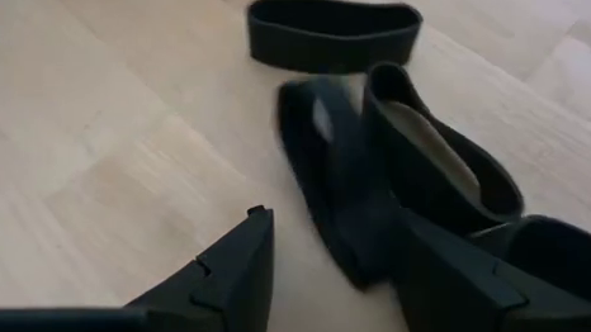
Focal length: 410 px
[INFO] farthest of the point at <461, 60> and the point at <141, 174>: the point at <461, 60>
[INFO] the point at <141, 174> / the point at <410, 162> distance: 3.1 inches
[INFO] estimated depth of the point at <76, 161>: 4.9 inches
